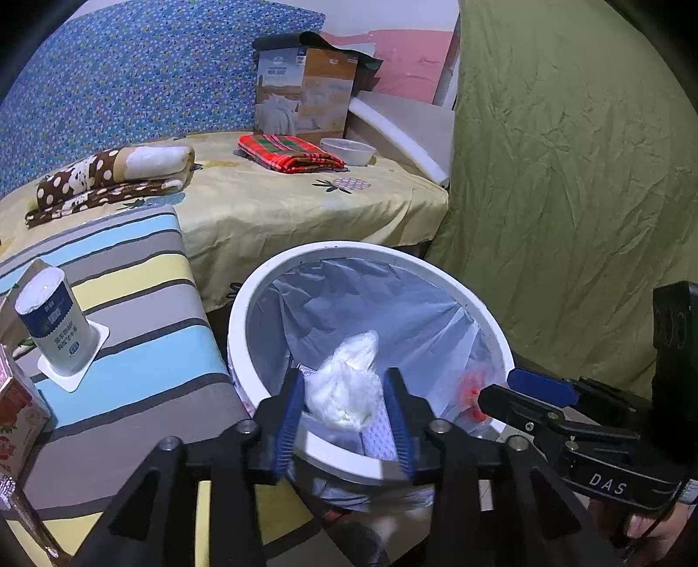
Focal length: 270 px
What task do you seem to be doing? Putting rubbish into a bin.
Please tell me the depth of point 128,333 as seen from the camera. 5.8 in
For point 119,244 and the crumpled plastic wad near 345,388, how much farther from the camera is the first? 2.5 in
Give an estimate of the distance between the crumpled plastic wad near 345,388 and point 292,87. 46.0 in
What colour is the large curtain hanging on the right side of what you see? The curtain is olive green.
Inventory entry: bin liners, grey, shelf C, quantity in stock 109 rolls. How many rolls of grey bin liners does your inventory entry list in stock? The entry lists 109 rolls in stock.
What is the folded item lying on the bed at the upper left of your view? It is a folded brown and cream blanket with a spotted pattern.
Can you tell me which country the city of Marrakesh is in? Marrakesh is in Morocco.
